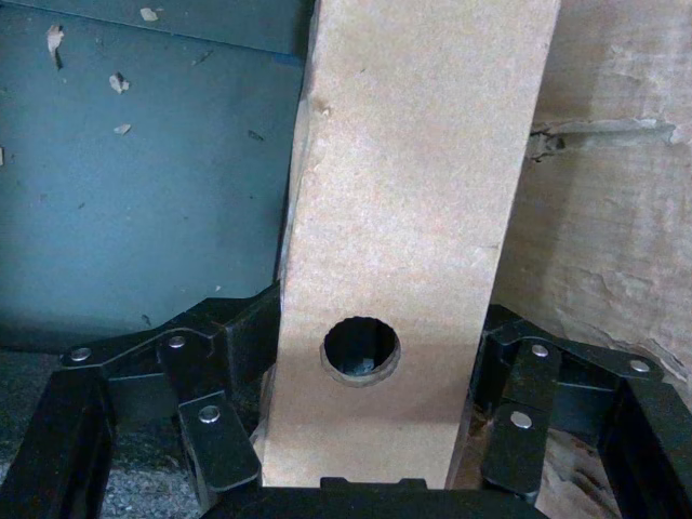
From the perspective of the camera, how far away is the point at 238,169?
0.836ft

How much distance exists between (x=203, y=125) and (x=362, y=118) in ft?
0.53

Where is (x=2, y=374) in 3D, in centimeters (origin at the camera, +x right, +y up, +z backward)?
(-17.3, -5.8, -22.6)

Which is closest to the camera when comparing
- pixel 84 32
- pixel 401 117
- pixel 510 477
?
pixel 510 477

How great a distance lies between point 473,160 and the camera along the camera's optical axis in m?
0.11

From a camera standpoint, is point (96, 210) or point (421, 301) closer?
point (421, 301)

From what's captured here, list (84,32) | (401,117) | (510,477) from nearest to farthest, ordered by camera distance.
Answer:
(510,477)
(401,117)
(84,32)

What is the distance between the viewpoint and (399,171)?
113mm

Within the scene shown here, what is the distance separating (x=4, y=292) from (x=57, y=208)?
58mm

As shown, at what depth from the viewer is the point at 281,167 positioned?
0.849 feet

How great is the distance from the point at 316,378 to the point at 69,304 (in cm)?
20.2

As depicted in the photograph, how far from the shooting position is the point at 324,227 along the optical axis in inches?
4.53

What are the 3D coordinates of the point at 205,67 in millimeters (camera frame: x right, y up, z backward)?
(-72, 98, -237)

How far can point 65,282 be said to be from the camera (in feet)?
0.84

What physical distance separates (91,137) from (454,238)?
8.19 inches

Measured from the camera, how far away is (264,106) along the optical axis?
248 mm

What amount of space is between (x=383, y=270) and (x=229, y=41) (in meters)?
0.16

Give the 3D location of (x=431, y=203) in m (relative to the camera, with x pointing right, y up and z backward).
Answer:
(0.021, 0.013, -0.115)

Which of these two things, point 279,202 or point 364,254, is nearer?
point 364,254

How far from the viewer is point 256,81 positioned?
24.3 centimetres

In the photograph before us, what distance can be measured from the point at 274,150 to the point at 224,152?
1.05 inches

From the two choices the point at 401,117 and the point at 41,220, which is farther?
the point at 41,220

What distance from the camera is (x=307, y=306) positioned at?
0.12 m
